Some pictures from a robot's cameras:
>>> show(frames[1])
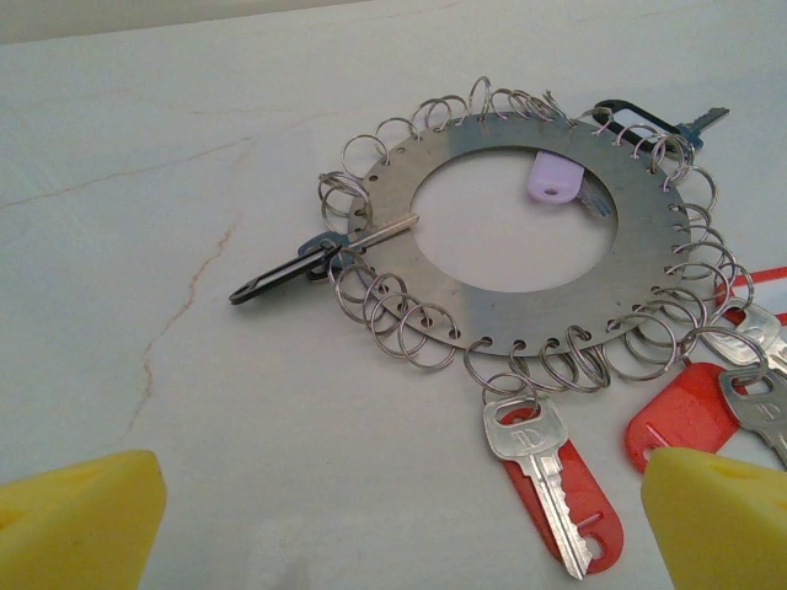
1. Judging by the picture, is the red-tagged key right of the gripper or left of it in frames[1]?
Right
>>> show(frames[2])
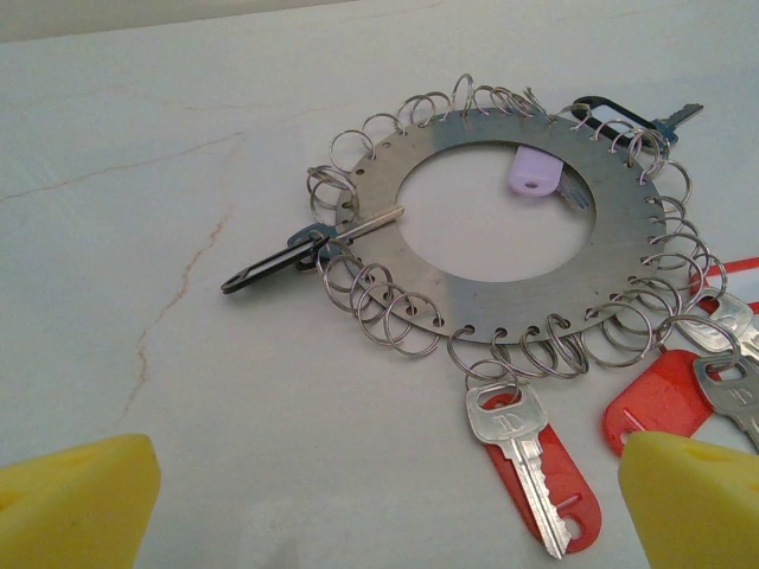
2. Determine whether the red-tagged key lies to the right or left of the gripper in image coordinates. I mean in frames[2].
Right
